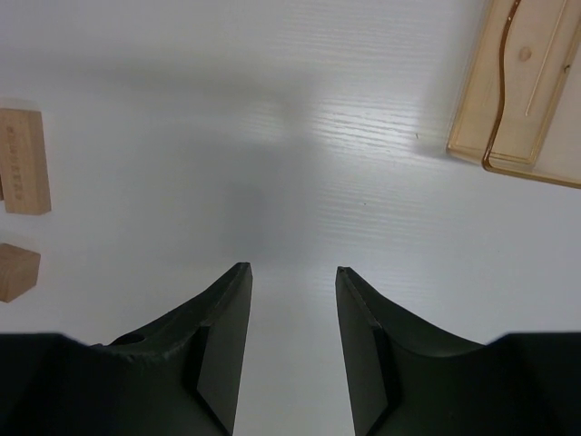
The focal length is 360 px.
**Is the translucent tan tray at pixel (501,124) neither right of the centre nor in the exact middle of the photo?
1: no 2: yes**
1

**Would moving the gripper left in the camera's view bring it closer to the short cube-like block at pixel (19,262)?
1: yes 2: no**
1

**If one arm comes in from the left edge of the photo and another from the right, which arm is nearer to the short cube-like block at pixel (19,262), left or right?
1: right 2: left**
2

